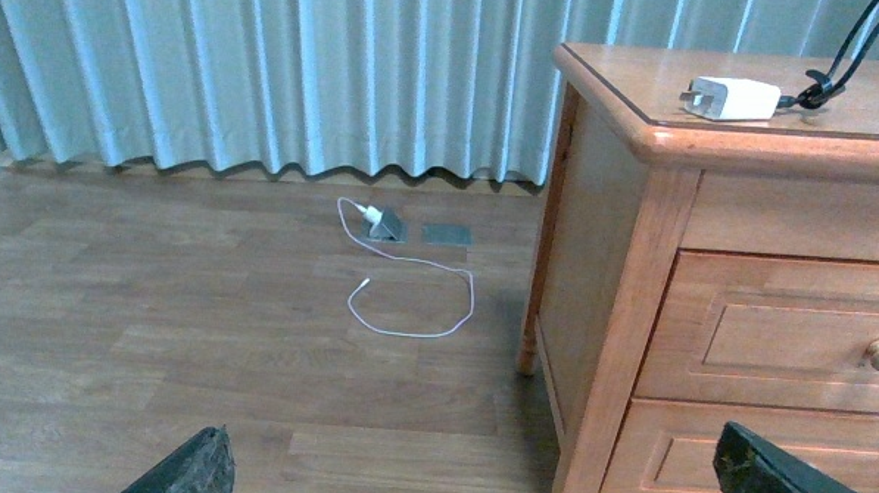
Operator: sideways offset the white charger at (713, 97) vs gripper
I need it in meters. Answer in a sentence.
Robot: The arm's lateral step to align the jaws with the white charger at (713, 97) is 0.200 meters to the right.
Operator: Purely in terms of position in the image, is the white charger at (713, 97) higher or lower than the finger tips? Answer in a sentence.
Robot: In the image, the white charger at (713, 97) appears higher than the finger tips.
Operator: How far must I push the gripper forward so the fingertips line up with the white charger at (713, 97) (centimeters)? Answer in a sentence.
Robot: For the fingertips to be even with the white charger at (713, 97), the arm must advance 34.5 centimeters.
